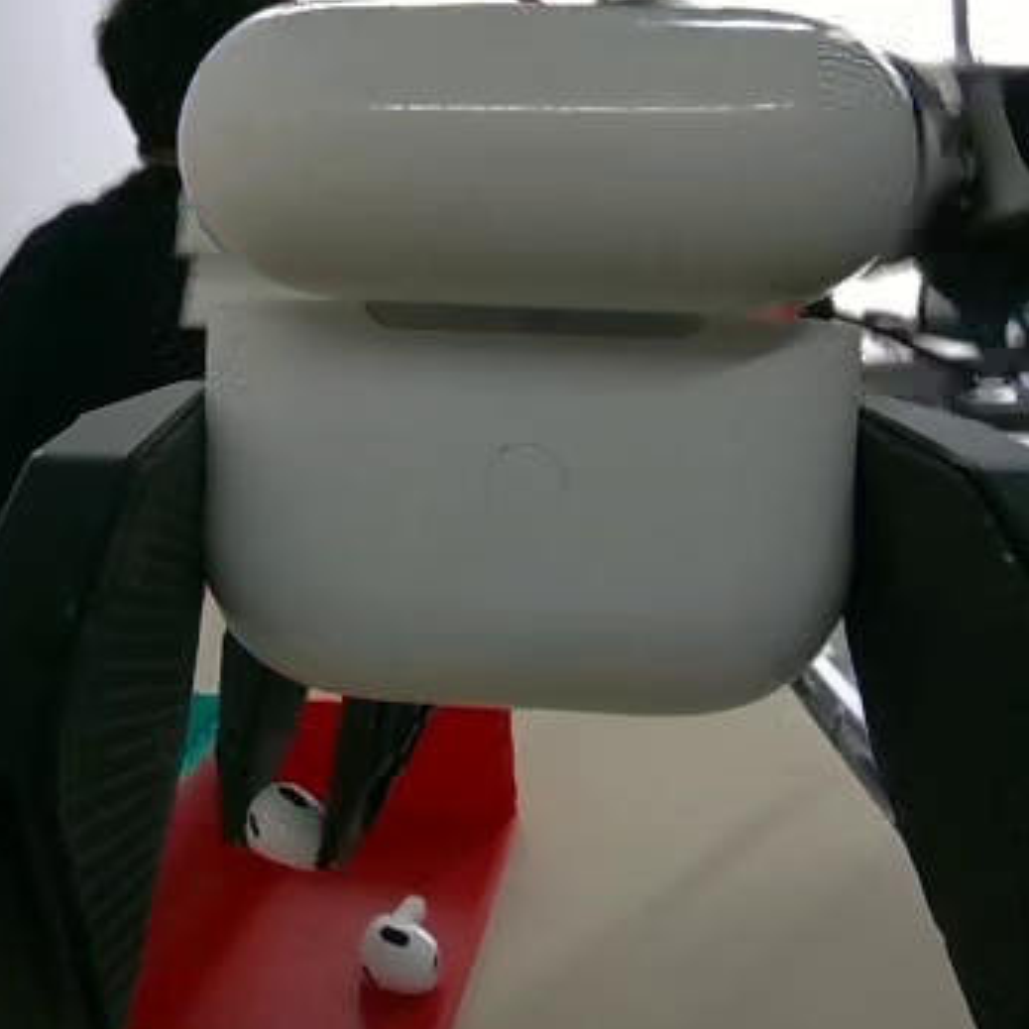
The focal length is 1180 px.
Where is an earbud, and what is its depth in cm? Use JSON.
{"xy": [400, 959], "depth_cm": 26.2}
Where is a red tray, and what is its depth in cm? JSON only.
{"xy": [203, 1009], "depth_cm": 26.7}
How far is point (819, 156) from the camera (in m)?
0.075
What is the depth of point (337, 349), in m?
0.088
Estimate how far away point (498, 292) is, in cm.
8.2
